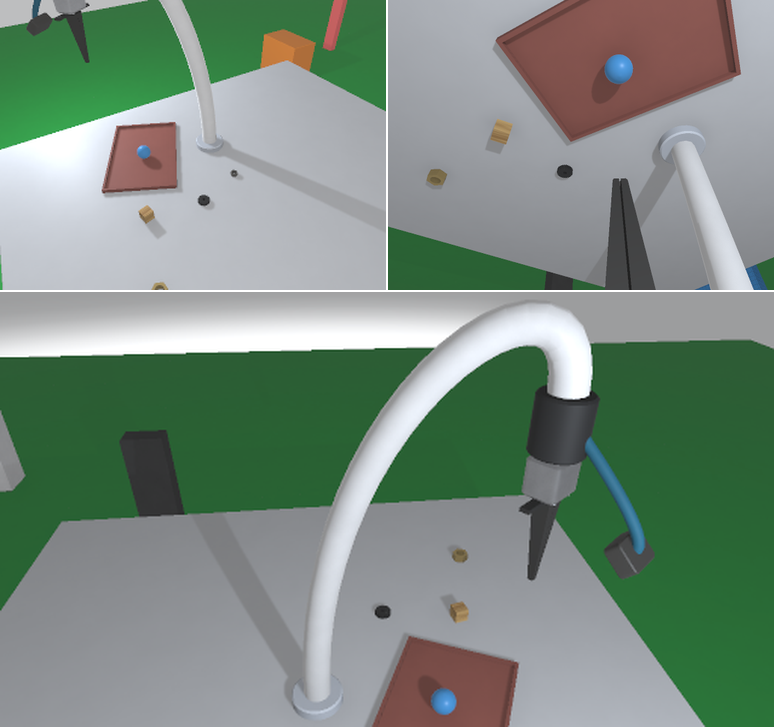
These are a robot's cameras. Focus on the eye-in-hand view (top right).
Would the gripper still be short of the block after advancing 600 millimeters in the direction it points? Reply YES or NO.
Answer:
NO
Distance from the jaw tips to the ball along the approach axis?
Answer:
286 millimeters
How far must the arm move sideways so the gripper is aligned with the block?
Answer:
left by 178 millimeters
